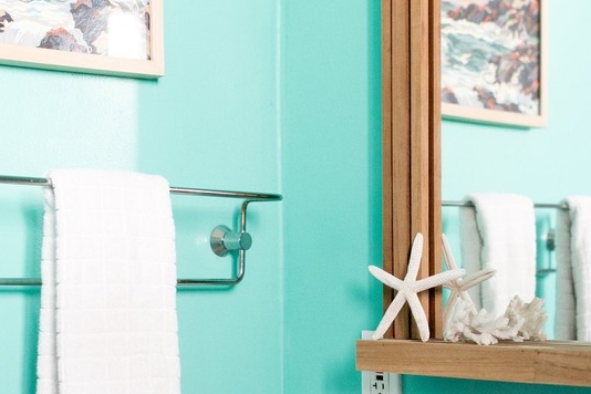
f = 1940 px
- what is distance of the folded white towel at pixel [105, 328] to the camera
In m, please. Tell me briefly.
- It's roughly 2.31 meters from the lens.
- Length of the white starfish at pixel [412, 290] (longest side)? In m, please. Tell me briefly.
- 0.14 meters, roughly.
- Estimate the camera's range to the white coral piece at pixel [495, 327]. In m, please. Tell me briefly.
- About 2.30 meters.
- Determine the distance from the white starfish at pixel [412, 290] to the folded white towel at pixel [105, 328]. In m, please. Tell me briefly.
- That's roughly 0.38 meters.
